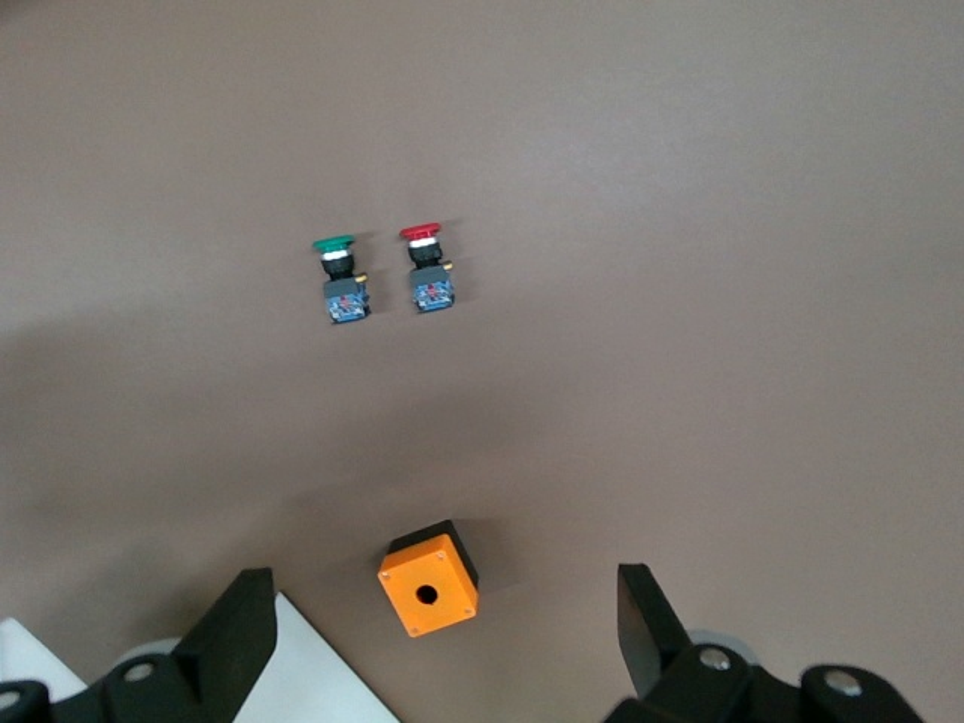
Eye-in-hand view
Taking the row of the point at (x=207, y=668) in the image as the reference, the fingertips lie above it.
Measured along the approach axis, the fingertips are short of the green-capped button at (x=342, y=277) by 40 cm.
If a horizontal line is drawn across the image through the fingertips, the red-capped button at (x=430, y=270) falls above it.
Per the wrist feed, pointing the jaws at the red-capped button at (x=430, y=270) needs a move up.
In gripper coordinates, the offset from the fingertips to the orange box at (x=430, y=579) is 4 cm to the left, 19 cm down and 38 cm forward.
